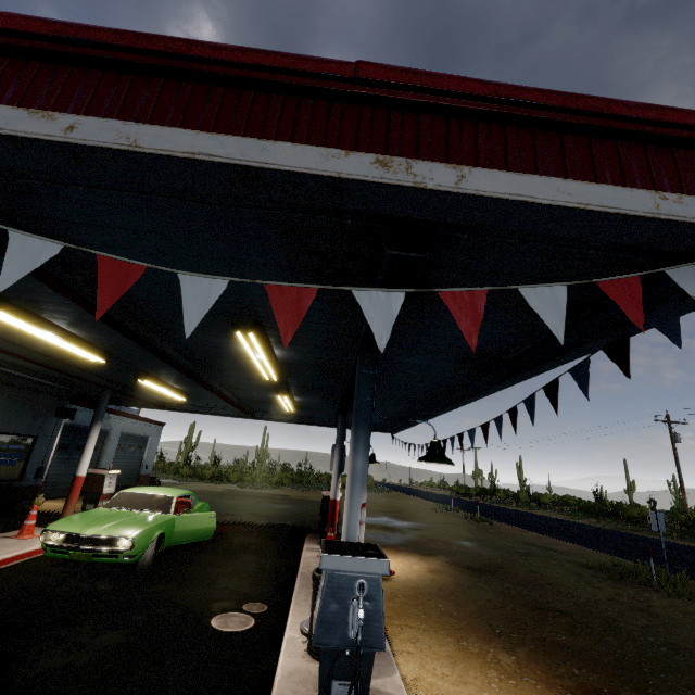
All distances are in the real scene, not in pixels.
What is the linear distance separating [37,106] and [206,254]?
1511 mm

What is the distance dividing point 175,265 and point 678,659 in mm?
8815

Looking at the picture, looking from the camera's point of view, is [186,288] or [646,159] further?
[646,159]

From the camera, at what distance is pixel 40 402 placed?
12.8 m

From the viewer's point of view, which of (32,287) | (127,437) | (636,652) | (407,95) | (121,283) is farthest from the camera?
(127,437)

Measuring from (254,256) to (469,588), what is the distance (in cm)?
893

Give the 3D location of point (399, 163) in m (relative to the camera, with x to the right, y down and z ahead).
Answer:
(0.29, -1.04, 1.96)

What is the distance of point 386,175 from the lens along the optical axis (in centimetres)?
193

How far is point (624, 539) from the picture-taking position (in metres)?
18.3

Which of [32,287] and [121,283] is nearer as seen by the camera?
[121,283]

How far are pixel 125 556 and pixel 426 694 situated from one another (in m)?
5.93

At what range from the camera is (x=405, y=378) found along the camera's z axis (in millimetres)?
7020

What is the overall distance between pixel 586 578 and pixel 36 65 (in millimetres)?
13783

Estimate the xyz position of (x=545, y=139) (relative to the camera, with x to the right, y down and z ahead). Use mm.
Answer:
(1216, -1276, 2133)

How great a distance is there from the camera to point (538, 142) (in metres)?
2.12

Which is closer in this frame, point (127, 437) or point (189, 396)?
point (189, 396)

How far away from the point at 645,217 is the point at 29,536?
1240cm

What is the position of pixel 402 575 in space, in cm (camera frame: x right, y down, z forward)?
(140, 580, 886)

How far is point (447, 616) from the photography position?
651 centimetres

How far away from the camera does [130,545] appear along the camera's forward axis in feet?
22.6

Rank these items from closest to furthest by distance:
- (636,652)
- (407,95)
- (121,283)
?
1. (121,283)
2. (407,95)
3. (636,652)

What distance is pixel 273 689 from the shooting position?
376 cm

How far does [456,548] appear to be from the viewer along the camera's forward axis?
40.6 feet
